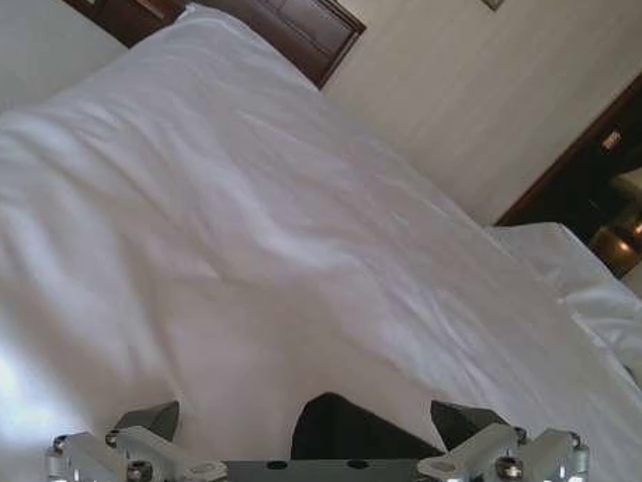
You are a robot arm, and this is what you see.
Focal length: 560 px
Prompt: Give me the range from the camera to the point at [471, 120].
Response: Roughly 3523 millimeters

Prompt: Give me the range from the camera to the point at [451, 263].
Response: Roughly 774 millimeters

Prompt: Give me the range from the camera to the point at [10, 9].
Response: Roughly 983 millimeters

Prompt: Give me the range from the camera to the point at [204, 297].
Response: Roughly 272 millimeters

